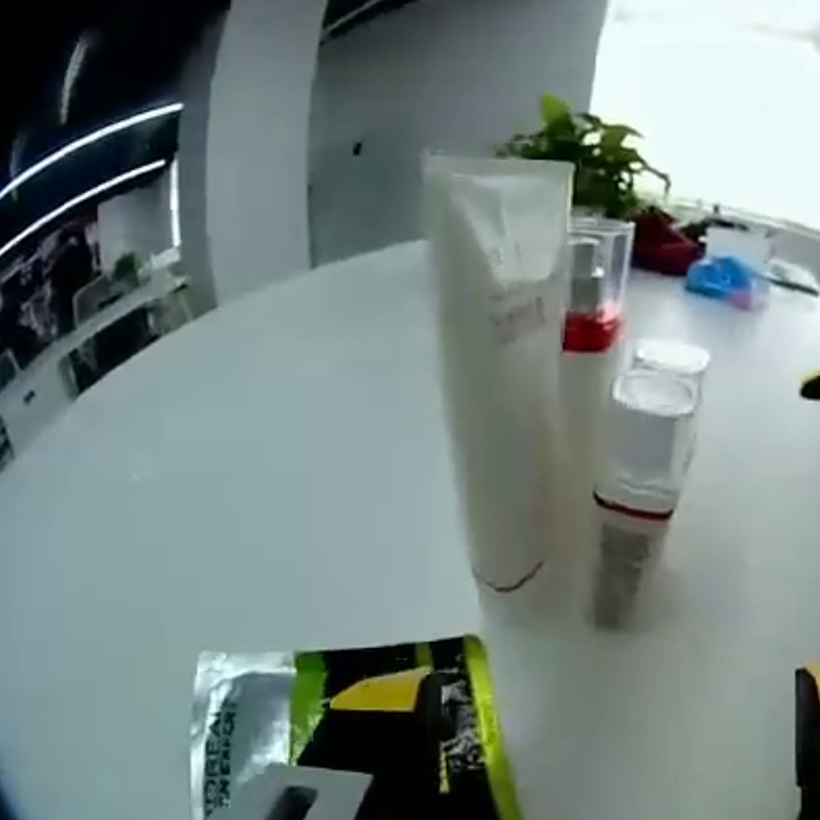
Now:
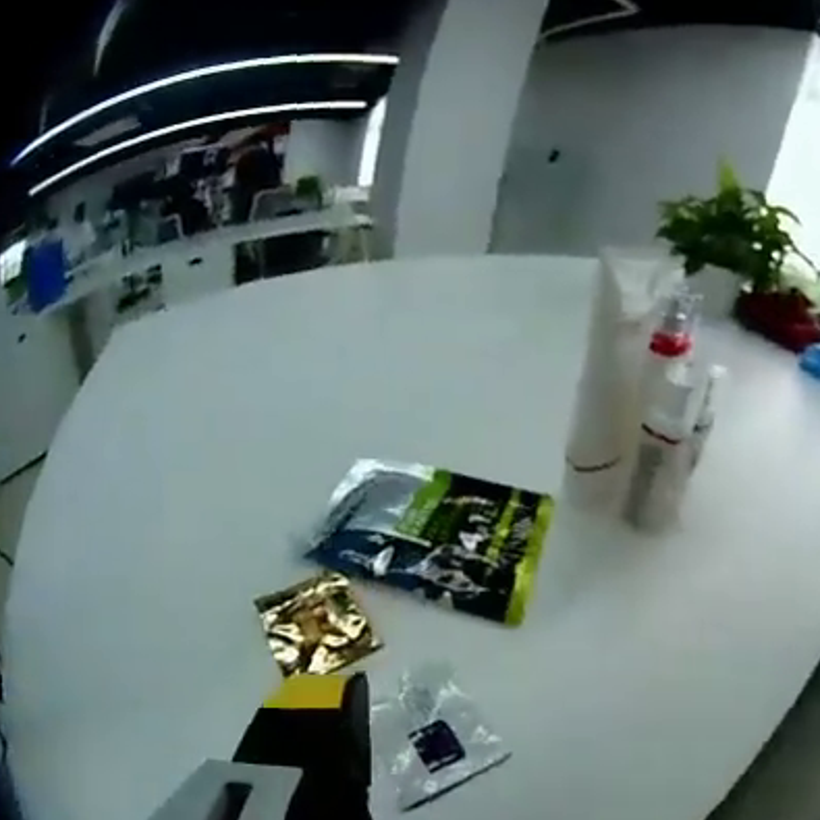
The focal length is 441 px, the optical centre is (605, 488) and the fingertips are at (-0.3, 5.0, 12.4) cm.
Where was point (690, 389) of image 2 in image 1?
[672, 415]
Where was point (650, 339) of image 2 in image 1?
[562, 328]
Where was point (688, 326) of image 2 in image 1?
[611, 288]
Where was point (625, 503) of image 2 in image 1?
[591, 606]
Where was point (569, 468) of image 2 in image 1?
[485, 586]
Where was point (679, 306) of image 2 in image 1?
[593, 253]
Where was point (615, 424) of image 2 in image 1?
[538, 493]
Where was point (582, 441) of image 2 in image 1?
[489, 550]
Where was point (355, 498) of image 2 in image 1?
[219, 747]
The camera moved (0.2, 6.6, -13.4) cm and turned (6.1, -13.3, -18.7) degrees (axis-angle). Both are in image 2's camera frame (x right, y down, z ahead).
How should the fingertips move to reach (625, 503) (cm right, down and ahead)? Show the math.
Same point in image 1: (591, 606)
Lens distortion: small
Corrected for the turn = (591, 606) rotated by (-6.1, 13.3, 18.7) degrees = (647, 664)
Disparity in y = 664 − 503 = 161 px
Pixels from centre = 664 − 488 = 176 px
Depth = (focal length × move down − pixels from centre × move ahead) / disparity = (441 × 6.6 − 176 × (-13.4)) / 161 = (2910.6 − (-2358.4)) / 161 = 5269 / 161 = 32.7 cm
Right of the camera = (x − centre x) × depth / focal length = (625 − 605) × 32.7 / 441 = 1.5 cm
Down from the camera = (y − centre y) × depth / focal length = (503 − 488) × 32.7 / 441 = 1.1 cm
From the fingertips = (right, down, depth) − fingertips = (1.5, 1.1, 32.7) − (-0.3, 5.0, 12.4) = (1.8, -3.9, 20.3) cm
Between the fingers? no
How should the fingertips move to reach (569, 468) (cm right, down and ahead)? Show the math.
Same point in image 1: (485, 586)
Lens distortion: small
Corrected for the turn = (485, 586) rotated by (-6.1, 13.3, 18.7) degrees = (555, 604)
Disparity in y = 604 − 468 = 136 px
Pixels from centre = 604 − 488 = 116 px
Depth = (focal length × move down − pixels from centre × move ahead) / disparity = (441 × 6.6 − 116 × (-13.4)) / 136 = (2910.6 − (-1554.4)) / 136 = 4465 / 136 = 32.8 cm
Right of the camera = (x − centre x) × depth / focal length = (569 − 605) × 32.8 / 441 = -2.7 cm
Down from the camera = (y − centre y) × depth / focal length = (468 − 488) × 32.8 / 441 = -1.5 cm
From the fingertips = (right, down, depth) − fingertips = (-2.7, -1.5, 32.8) − (-0.3, 5.0, 12.4) = (-2.4, -6.5, 20.4) cm
Between the fingers? no
